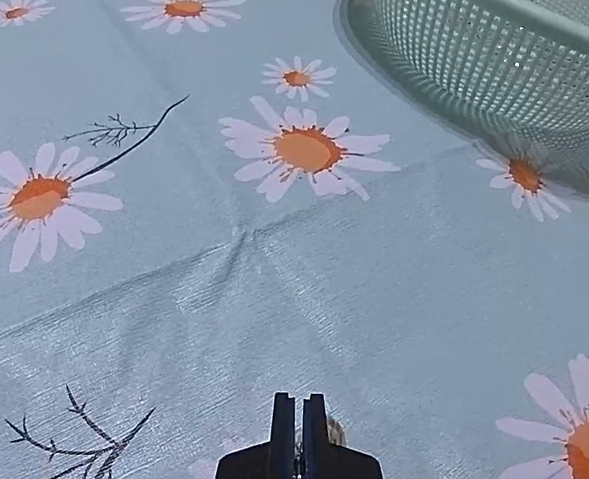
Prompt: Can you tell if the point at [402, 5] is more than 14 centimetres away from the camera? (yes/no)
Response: Yes.

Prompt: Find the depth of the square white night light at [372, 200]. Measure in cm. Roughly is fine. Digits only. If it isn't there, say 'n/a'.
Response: n/a

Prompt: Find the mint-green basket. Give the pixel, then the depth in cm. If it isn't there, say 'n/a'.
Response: [530, 15], 16 centimetres

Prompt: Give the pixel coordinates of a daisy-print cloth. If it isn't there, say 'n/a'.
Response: [146, 307]

